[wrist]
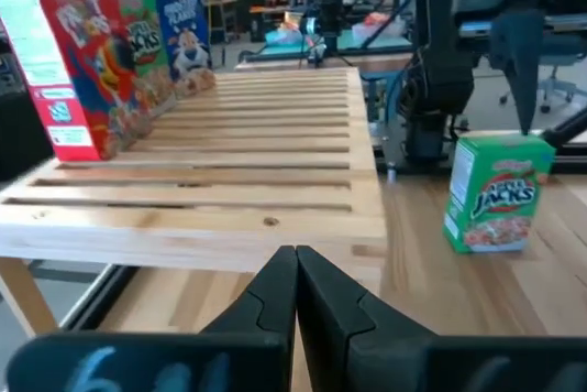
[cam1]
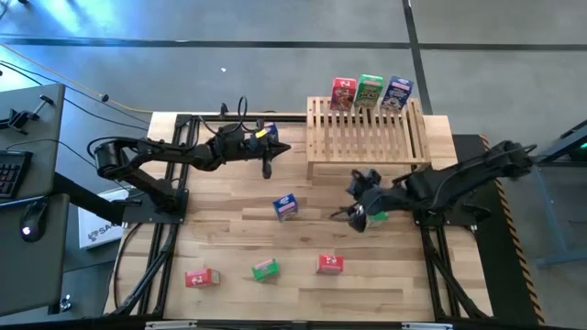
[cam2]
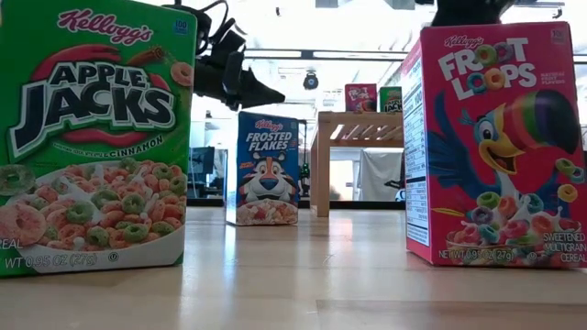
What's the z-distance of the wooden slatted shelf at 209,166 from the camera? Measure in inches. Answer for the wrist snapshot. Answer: 10.0 inches
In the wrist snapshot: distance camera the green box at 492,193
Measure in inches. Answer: 14.0 inches
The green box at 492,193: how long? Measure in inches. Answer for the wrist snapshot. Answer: 5.1 inches
